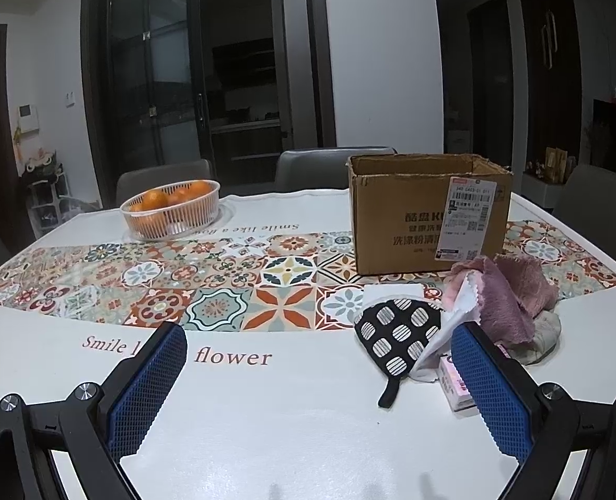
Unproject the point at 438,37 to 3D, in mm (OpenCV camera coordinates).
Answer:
(674, -1098, 1297)

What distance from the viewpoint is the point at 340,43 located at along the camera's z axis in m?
1.364

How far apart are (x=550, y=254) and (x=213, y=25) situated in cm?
397.3

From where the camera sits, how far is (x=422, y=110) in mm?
1486

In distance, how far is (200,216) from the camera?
69.5 cm

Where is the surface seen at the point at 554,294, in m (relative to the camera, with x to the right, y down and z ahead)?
(0.321, 0.064, 0.329)

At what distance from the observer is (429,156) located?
1.685 feet

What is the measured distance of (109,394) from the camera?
6.8 centimetres

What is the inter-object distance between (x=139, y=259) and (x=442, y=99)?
157.8 cm

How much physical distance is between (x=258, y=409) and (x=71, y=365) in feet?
0.867

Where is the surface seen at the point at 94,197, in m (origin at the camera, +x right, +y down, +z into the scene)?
(-1.450, -0.333, 1.806)

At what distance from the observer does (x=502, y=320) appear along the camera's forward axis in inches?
10.70

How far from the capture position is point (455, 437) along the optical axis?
0.218 meters

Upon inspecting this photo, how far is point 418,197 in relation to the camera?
1.313ft

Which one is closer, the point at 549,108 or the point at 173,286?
the point at 173,286

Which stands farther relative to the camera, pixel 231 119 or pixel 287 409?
pixel 231 119

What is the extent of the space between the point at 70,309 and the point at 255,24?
368.3cm

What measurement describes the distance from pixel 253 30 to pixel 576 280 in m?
3.818

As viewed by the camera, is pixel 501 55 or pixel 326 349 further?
pixel 501 55

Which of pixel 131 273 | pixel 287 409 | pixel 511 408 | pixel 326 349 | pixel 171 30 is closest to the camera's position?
pixel 511 408

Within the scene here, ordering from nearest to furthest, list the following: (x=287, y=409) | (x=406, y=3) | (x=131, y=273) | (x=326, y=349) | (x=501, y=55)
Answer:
1. (x=287, y=409)
2. (x=326, y=349)
3. (x=131, y=273)
4. (x=406, y=3)
5. (x=501, y=55)

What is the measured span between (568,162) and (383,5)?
1955mm

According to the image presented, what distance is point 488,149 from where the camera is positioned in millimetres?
2982
